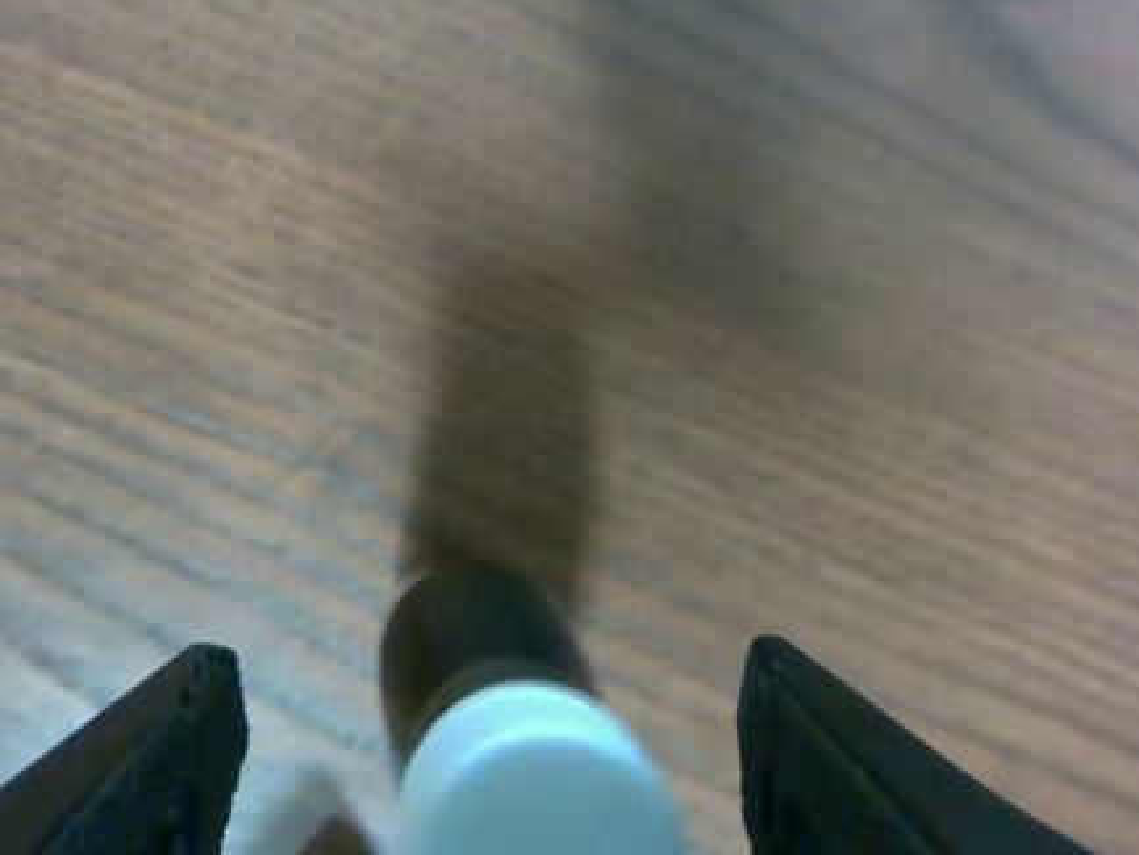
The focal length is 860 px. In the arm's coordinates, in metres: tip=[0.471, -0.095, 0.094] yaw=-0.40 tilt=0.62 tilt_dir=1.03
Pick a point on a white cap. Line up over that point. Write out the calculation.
White cap: pixel (535, 780)
Where the gripper would land: (461, 684)
Gap right in the image ≈ 0.007 m
Gap up in the image ≈ -0.007 m
Image right, in the arm's axes = (cos(yaw), sin(yaw)) = (cos(-0.40), sin(-0.40)) = (0.921, -0.389)
Image up, in the arm's axes = (-sin(yaw), cos(yaw)) = (0.389, 0.921)
Move = gap right · image right + gap up · image up = 0.007 · (0.921, -0.389) + (-0.007) · (0.389, 0.921) = (0.004, -0.009) m
New position = tip + move = (0.471, -0.095) + (0.004, -0.009) = (0.475, -0.104) m
Distance to move = √(0.004² + (-0.009)²) = 0.010 m
Lined up before the move (within 0.02 m)? 0.010 < 0.02, so yes
